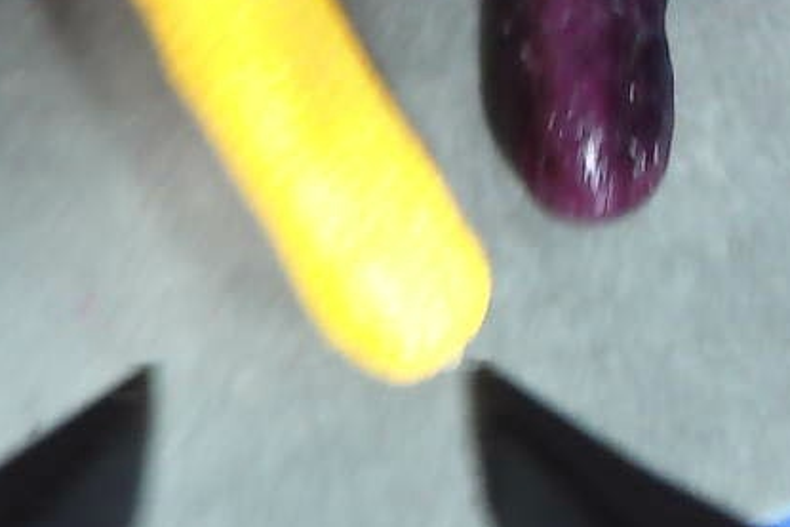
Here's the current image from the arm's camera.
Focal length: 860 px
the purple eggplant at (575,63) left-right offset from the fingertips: 6.3 cm to the right.
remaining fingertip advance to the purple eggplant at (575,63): 9.3 cm.
